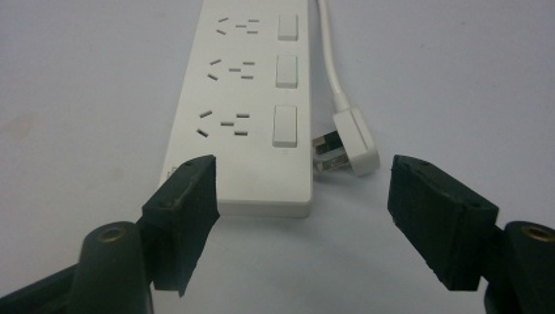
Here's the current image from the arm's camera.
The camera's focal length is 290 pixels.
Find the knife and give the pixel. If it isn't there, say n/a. n/a
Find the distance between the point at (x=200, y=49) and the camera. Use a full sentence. Looking through the camera, the point at (x=200, y=49) is about 20.5 cm away.
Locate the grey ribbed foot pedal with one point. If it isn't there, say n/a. n/a
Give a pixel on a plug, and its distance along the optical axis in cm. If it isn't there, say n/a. (x=354, y=140), 15.8 cm
